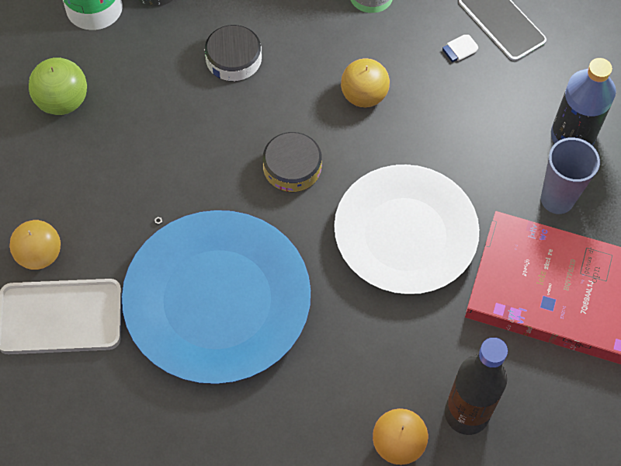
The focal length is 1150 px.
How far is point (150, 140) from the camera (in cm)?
170.2
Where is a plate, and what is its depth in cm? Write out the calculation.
Position in the image: (216, 297)
Edges: (122, 297), (310, 297)
Size in the image = 310 - 122 = 188 px
Real size ≈ 25.5 cm
Depth = focal length · real size / size in the image = 1150 · 25.5 / 188 = 156.0 cm
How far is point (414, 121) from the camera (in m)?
1.723
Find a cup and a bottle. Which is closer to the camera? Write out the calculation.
Cup: at (570, 165), depth ≈ 162.8 cm
Bottle: at (477, 388), depth ≈ 137.1 cm
Comparison: 137.1 < 162.8
Closer: bottle
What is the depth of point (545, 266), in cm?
158.3
